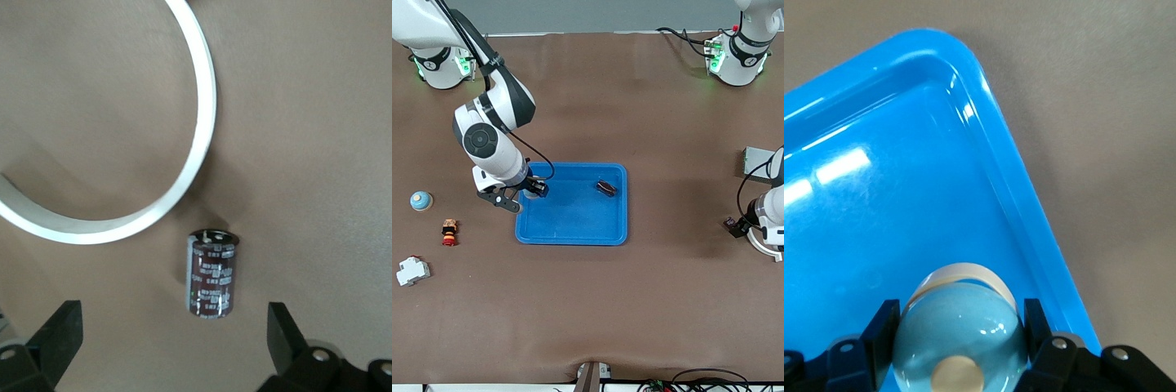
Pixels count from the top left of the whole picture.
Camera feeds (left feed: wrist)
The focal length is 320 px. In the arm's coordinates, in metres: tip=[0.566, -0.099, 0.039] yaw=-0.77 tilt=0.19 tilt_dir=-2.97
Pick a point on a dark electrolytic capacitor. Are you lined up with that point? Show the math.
Dark electrolytic capacitor: at (210, 273)
Spot straight below the gripper: (182, 291)
Error right in the picture ≈ 0.018 m
Error up in the picture ≈ 0.015 m
Picture right, in the arm's axes = (cos(yaw), sin(yaw)) = (cos(-0.77), sin(-0.77)) = (0.718, -0.696)
Picture up, in the arm's axes = (-sin(yaw), cos(yaw)) = (0.696, 0.718)
Move = error right × picture right + error up × picture up = 0.018 × (0.718, -0.696) + 0.015 × (0.696, 0.718) = (0.023, -0.002) m
New position = tip + move = (0.566, -0.099) + (0.023, -0.002) = (0.589, -0.101) m
Distance to move = √(0.023² + (-0.002)²) = 0.023 m
Lined up (within 0.02 m)? 0.023 ≥ 0.02, so no
